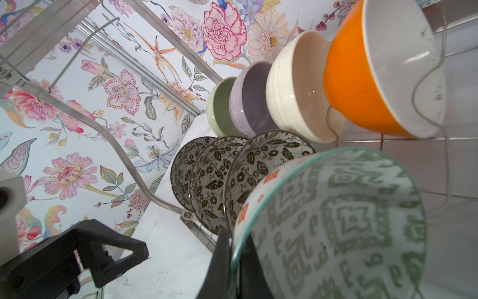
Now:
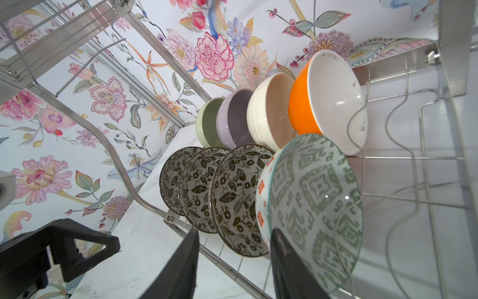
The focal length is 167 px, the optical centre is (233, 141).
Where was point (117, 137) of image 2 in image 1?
[134, 130]
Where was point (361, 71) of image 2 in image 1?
[432, 13]
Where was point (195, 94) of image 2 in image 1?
[206, 78]
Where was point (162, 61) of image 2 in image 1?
[169, 46]
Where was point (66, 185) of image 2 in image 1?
[93, 180]
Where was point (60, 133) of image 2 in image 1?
[82, 130]
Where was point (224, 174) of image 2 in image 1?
[242, 169]
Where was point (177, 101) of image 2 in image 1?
[189, 88]
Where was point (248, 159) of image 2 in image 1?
[270, 149]
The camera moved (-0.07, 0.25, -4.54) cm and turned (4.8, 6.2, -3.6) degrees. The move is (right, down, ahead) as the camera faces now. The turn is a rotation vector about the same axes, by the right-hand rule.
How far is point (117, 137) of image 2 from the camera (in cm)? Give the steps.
In image 1: (134, 130)
Lens distortion: small
With the camera's turn undone = (134, 130) rotated by (-4.8, -6.2, 3.6) degrees = (109, 136)
Parallax in x = 109 - 117 = -8 px, too small to triangulate
Depth by eye ~ 72.8 cm
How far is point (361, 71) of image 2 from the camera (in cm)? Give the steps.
In image 1: (432, 13)
Lens distortion: small, but non-square pixels can throw off triangulation
Depth by eye ~ 23.7 cm
